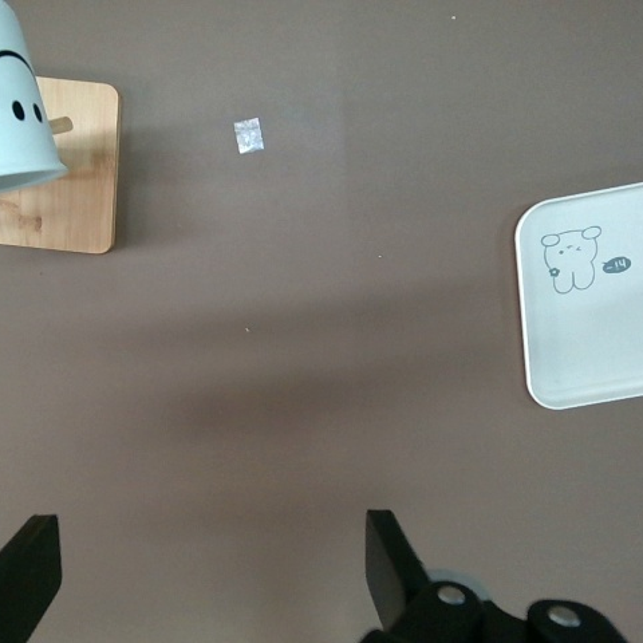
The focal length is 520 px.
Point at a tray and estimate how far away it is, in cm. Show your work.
Pixel: (595, 253)
Edge pixels: (593, 193), (608, 401)
Span in pixels = √((608 − 593)² + (401 − 193)²) = 209 px
Actual span ≈ 21.8 cm
Distance from the camera = focal length × actual span ÷ span in pixels = 520 × 21.8 ÷ 209 = 54.2 cm
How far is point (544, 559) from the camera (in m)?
0.59
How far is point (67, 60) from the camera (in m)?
0.49
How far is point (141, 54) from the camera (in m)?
0.49
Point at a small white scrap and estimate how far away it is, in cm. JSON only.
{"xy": [249, 134], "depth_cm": 50.0}
